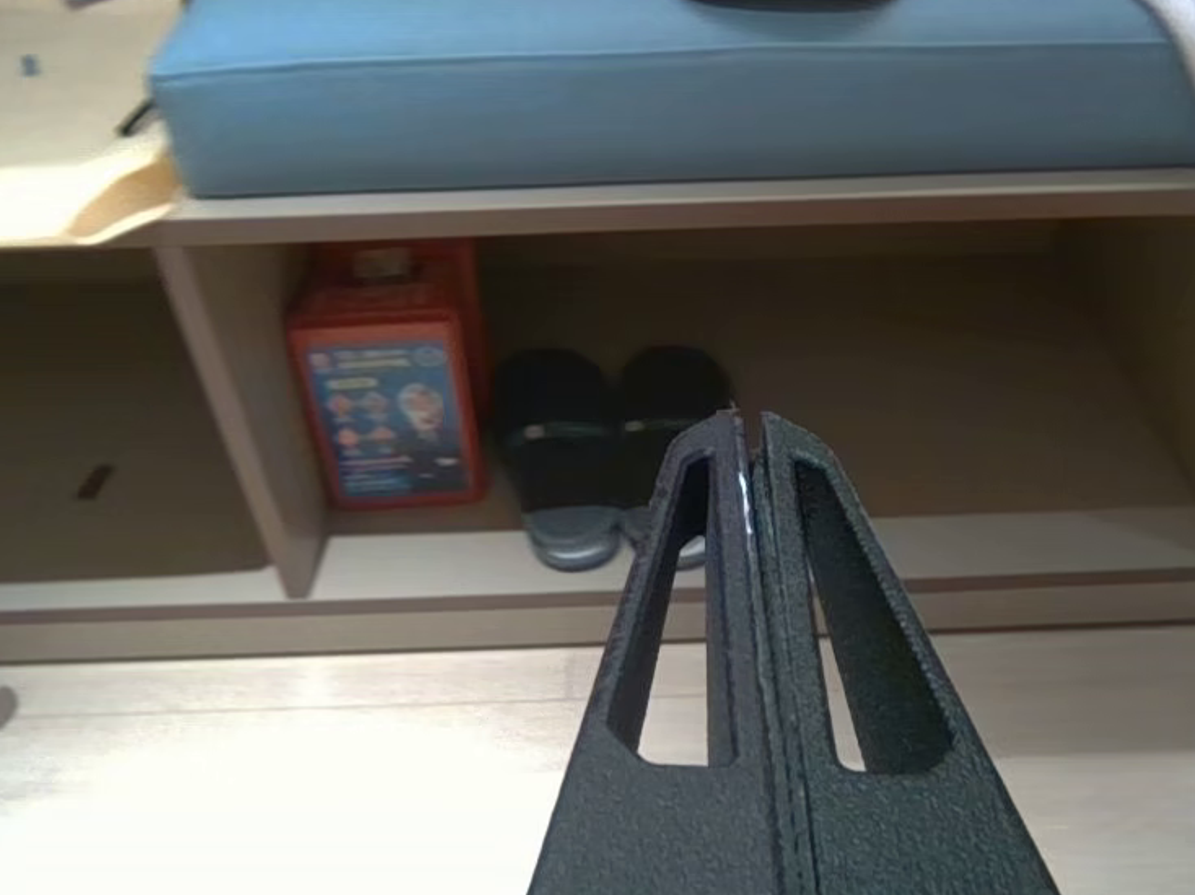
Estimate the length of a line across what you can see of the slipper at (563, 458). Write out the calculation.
Physical size ≈ 9.9 cm
Edge pixels: (507, 468), (616, 450)
Size in the image = √((616 - 507)² + (468 - 450)²) = 110 px
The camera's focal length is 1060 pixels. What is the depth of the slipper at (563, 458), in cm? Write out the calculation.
Depth = focal length · physical size / size in the image = 1060 · 9.9 / 110 = 95.4 cm
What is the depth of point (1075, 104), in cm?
63.6
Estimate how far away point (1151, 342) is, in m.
1.027
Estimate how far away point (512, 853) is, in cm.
79.6
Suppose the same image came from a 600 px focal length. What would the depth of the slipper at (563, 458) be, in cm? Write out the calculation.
Depth = focal length · physical size / size in the image = 600 · 9.9 / 110 = 54.0 cm
